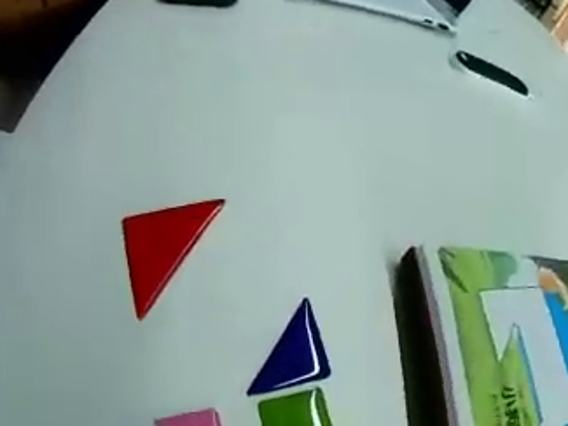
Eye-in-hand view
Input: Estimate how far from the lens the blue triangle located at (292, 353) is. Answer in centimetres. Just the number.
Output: 17.0
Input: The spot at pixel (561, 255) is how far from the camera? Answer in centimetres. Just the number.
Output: 25.6
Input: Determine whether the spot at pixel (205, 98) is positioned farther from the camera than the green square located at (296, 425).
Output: yes
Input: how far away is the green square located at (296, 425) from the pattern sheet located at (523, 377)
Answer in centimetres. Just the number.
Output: 13.0
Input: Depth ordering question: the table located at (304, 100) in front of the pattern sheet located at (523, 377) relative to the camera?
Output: no
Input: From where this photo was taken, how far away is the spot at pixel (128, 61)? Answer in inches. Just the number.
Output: 11.2
